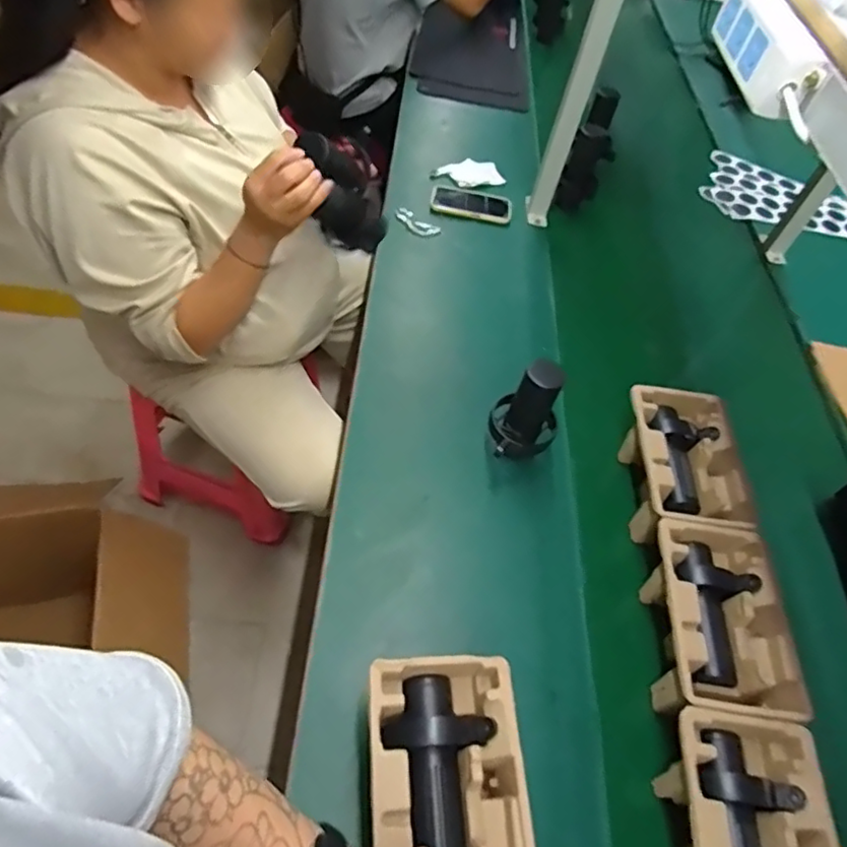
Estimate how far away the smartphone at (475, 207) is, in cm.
131.3
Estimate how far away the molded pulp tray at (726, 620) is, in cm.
75.6
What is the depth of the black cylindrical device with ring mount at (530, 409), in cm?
86.4
